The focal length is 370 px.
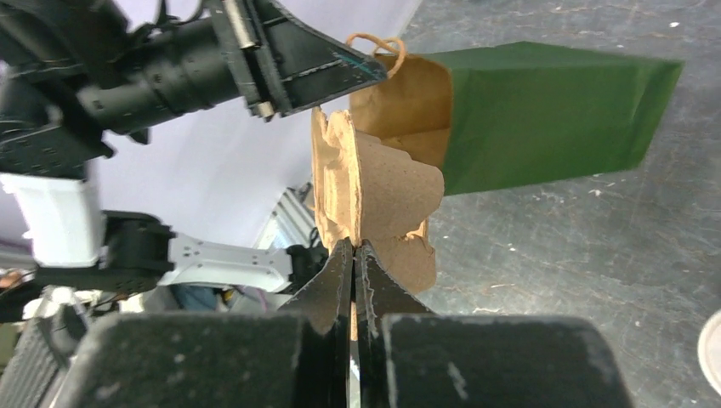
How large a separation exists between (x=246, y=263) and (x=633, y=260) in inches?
20.33

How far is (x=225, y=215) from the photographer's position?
895 mm

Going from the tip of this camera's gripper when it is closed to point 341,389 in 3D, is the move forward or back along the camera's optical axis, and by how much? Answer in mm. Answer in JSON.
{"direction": "back", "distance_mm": 88}

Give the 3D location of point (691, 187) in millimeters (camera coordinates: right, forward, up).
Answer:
(369, 404, 20)

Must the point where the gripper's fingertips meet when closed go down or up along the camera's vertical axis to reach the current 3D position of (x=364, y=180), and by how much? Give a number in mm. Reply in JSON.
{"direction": "up", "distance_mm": 26}

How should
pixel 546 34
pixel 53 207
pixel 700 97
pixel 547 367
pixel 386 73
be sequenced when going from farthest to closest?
pixel 546 34
pixel 700 97
pixel 53 207
pixel 386 73
pixel 547 367

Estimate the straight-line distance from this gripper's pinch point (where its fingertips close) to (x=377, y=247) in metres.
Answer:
0.012

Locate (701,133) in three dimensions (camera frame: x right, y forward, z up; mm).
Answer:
(385, 410, 80)

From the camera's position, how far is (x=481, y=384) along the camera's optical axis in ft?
0.098

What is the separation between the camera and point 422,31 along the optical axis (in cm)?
75.2

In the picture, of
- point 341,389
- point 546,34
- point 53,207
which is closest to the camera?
point 341,389

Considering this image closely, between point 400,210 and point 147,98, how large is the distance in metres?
0.205

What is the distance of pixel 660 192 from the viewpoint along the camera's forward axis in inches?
16.62

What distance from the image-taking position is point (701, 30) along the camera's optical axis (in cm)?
43.3

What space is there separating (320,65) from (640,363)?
454 mm

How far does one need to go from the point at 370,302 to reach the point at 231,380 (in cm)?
5.6

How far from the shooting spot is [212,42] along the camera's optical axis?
0.246 meters

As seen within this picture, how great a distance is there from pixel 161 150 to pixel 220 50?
57.6 cm

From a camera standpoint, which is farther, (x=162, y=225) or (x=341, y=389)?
(x=162, y=225)

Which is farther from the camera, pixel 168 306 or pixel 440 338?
pixel 168 306

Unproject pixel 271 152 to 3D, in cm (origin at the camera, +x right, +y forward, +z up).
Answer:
(-20.7, 87.4, 12.5)

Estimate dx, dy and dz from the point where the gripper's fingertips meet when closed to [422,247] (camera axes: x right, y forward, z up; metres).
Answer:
(0.033, 0.030, -0.004)

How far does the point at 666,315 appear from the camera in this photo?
0.393 meters

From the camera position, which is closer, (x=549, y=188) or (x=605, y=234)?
(x=605, y=234)

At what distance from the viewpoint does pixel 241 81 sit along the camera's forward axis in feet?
0.793

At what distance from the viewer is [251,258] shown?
22.97 inches

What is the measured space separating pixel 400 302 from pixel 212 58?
0.232 m
